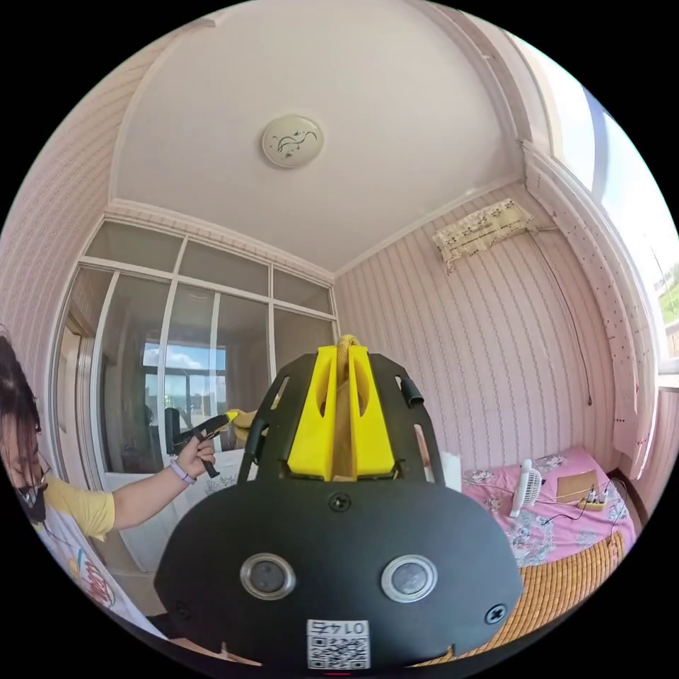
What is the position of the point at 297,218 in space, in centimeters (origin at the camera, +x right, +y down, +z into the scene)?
(-41.1, -120.8, 165.7)

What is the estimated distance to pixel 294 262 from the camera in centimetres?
217.8

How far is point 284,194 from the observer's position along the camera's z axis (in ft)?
4.513

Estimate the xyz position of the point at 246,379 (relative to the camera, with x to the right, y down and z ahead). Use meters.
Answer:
(-0.825, 0.304, 1.616)

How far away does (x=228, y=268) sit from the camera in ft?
5.519

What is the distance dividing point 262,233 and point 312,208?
0.594m

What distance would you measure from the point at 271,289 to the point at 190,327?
0.905m

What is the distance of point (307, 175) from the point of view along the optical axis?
4.056 feet

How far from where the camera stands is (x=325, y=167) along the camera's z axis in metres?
1.185

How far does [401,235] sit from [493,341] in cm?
143.4

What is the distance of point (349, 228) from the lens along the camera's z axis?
72.35 inches

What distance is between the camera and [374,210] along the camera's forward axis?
5.342 ft

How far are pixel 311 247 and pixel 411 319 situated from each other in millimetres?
1341

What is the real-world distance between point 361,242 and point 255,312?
54.21 inches

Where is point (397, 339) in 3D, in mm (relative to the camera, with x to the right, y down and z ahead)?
(558, -56, 1890)

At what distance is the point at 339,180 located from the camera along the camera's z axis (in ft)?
4.293

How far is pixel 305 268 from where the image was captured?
2.279 metres

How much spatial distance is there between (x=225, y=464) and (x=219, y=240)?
6.431ft

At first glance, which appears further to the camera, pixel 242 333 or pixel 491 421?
pixel 242 333
